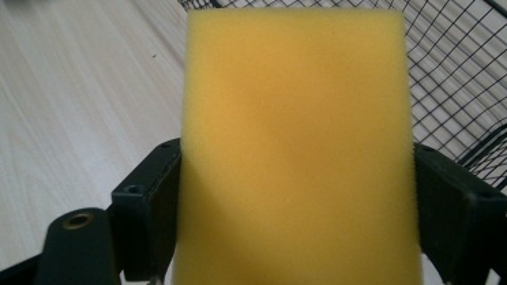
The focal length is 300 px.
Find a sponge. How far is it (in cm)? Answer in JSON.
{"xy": [297, 224], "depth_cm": 7.6}
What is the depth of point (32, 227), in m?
0.219
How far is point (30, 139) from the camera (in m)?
0.242
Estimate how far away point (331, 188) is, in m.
0.077
